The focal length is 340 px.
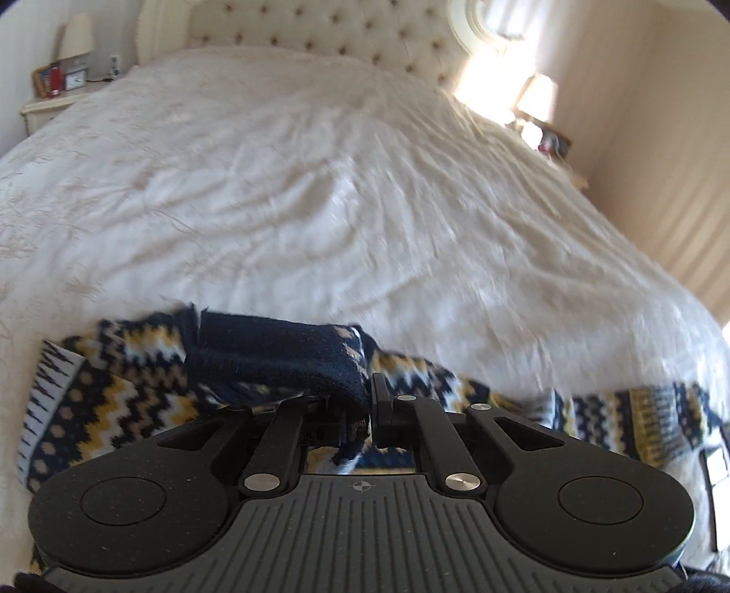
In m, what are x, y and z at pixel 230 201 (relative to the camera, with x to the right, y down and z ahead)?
(-0.179, -0.141, 0.428)

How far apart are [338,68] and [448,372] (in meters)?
1.182

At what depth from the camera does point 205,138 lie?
0.550 m

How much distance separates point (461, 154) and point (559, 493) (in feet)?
3.009

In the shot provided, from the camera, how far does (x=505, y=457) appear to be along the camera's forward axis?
0.067 meters

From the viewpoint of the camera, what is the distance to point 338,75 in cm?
100.2

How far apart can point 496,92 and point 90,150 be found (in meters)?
1.685

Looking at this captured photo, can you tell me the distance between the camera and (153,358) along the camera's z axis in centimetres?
24.8

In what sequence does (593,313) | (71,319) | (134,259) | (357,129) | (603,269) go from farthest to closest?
(357,129), (603,269), (593,313), (134,259), (71,319)

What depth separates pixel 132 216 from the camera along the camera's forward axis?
13.93 inches

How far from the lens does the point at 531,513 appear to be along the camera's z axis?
4.8cm

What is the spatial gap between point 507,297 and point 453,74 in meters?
1.381

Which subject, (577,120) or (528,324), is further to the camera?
(577,120)

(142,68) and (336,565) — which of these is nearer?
(336,565)

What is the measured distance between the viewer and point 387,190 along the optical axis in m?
0.559

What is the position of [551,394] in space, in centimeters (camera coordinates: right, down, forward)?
(19.4, 9.1, 29.9)

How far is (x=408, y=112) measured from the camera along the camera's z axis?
38.72 inches

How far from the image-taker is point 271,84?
88.5 centimetres

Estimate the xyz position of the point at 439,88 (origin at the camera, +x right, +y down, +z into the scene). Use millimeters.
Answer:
(327, -913, 1197)

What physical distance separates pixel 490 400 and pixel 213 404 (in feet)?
0.838

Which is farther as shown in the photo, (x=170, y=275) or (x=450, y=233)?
(x=450, y=233)

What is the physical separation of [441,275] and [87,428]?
41.3cm

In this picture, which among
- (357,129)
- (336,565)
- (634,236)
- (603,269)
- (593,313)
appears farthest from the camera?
(634,236)
